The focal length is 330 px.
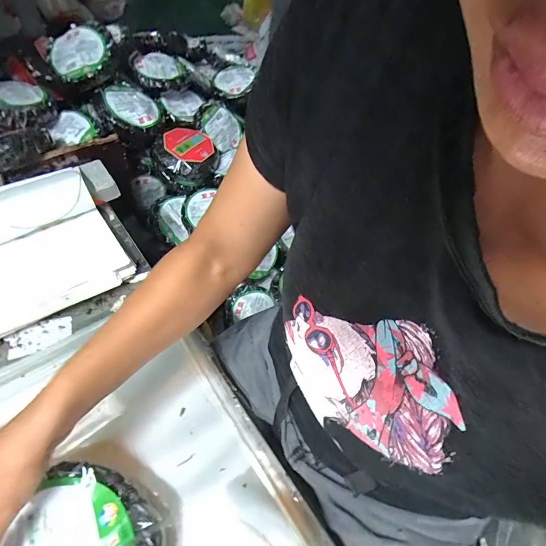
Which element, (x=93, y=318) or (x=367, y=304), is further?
(x=93, y=318)

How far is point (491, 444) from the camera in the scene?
0.198 m

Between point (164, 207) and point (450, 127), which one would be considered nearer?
point (450, 127)

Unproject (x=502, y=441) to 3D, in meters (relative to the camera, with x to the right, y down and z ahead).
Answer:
(0.132, 0.097, 0.192)

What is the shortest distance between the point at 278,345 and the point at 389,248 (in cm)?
30.2

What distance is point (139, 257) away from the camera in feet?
1.920

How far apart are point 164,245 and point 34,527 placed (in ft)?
2.594

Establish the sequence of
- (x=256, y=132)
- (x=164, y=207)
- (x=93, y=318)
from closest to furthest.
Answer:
(x=256, y=132) < (x=93, y=318) < (x=164, y=207)

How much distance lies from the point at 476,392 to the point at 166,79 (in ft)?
3.991

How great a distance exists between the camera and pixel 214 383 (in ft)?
1.486

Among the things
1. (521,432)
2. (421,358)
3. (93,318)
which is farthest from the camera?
(93,318)

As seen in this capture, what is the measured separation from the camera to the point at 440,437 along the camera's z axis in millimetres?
221

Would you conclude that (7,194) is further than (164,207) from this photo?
No

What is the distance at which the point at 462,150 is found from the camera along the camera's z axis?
15.8cm

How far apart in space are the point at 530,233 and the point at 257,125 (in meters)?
0.189

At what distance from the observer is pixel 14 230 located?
0.575 meters

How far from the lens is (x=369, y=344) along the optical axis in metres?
0.243

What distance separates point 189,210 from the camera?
96.9 centimetres

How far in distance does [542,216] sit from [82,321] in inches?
22.21

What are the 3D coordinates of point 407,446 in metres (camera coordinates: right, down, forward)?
(0.098, 0.127, 0.244)

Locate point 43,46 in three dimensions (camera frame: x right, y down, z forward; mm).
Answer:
(-655, -645, 954)

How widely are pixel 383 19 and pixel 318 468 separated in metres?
0.441

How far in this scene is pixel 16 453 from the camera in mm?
269
